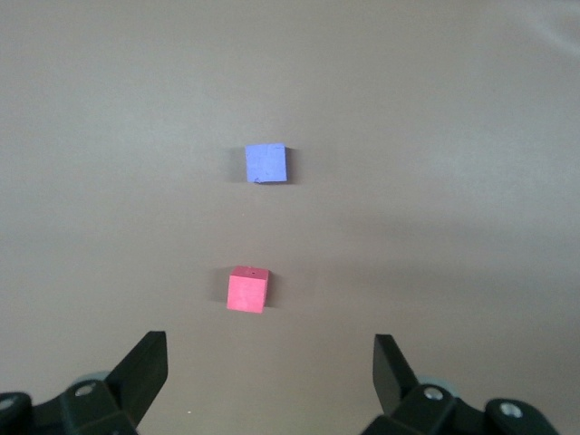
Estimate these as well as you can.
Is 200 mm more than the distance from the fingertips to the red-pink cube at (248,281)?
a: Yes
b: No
b

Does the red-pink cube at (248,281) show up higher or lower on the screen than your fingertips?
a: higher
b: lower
a

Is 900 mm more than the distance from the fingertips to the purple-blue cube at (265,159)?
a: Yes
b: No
a

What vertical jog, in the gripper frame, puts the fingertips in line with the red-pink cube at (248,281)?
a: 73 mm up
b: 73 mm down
b

